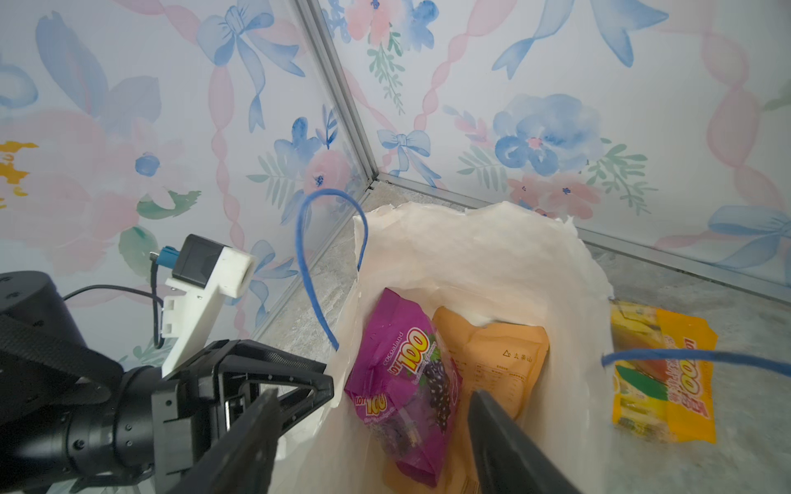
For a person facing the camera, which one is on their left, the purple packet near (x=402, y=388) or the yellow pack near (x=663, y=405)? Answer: the yellow pack
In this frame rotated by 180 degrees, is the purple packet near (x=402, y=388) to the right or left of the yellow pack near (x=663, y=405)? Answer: right
